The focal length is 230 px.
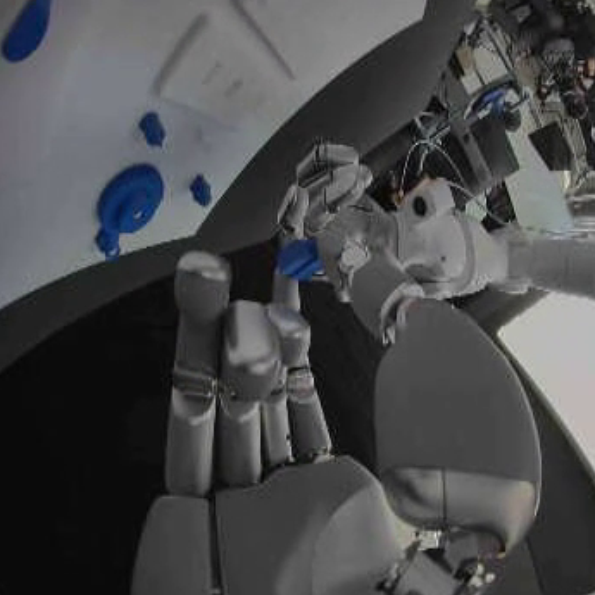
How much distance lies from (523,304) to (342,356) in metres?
1.94

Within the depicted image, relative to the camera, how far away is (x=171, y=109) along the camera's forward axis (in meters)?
0.14

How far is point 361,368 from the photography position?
70.95 inches

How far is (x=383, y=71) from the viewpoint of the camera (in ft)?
0.84

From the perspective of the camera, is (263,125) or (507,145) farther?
(507,145)

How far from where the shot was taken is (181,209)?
0.27 m

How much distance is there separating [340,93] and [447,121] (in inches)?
43.65

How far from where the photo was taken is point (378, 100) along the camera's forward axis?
0.34 meters

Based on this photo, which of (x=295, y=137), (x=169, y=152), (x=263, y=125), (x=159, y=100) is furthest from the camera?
(x=295, y=137)

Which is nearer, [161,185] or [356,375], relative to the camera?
[161,185]

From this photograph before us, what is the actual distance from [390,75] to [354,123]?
11.2cm

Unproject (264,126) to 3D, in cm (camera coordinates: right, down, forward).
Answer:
(-4.0, -15.3, 23.8)

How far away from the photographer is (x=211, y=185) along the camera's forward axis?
0.27m

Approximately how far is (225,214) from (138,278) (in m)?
0.17

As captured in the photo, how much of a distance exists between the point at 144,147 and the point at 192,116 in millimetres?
42

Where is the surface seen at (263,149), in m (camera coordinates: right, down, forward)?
(-0.049, -0.158, 0.290)

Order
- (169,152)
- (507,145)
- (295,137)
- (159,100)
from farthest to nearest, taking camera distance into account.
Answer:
(507,145)
(295,137)
(169,152)
(159,100)

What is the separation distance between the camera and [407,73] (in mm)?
285

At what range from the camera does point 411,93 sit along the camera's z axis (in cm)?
36.6

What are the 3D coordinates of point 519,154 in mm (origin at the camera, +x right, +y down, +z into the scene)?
(2510, -1457, 1735)

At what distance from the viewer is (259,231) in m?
0.64

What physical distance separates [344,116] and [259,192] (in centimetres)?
17.9

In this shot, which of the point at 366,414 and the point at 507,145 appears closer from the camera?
the point at 507,145
